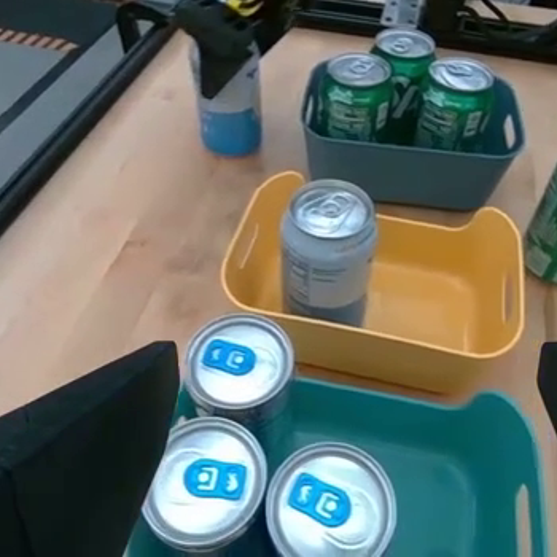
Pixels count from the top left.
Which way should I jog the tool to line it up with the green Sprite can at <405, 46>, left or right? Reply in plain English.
Right, I think.
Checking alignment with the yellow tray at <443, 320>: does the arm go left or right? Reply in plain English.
Looks like right.
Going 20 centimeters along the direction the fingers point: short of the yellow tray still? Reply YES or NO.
YES
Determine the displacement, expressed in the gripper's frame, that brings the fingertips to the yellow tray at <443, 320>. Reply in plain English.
You'd move 8.9 centimeters to the right, 12.6 centimeters down and 29.4 centimeters forward.
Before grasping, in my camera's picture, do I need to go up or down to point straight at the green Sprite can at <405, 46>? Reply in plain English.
Looks like up.
